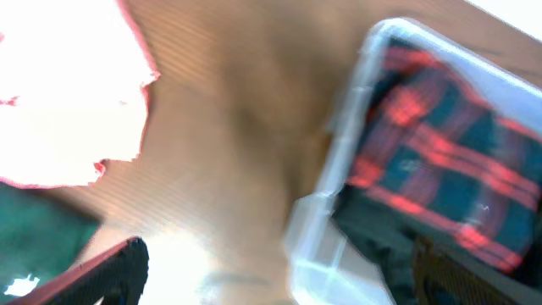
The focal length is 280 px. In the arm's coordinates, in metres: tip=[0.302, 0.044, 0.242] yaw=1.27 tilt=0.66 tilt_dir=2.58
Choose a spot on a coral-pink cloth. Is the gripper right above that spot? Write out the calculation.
Coral-pink cloth: at (78, 69)
Going straight down, the gripper lands at: (230, 215)
Gap right in the image ≈ -0.170 m
Gap up in the image ≈ 0.154 m
Image right, in the arm's axes = (cos(yaw), sin(yaw)) = (cos(1.27), sin(1.27)) = (0.296, 0.955)
Image up, in the arm's axes = (-sin(yaw), cos(yaw)) = (-0.955, 0.296)
Move = gap right × image right + gap up × image up = -0.170 × (0.296, 0.955) + 0.154 × (-0.955, 0.296) = (-0.197, -0.117) m
Target = tip + move = (0.302, 0.044) + (-0.197, -0.117) = (0.105, -0.073) m
Length of the move = √((-0.197)² + (-0.117)²) = 0.229 m
Lined up (within 0.02 m)? 0.229 ≥ 0.02, so no
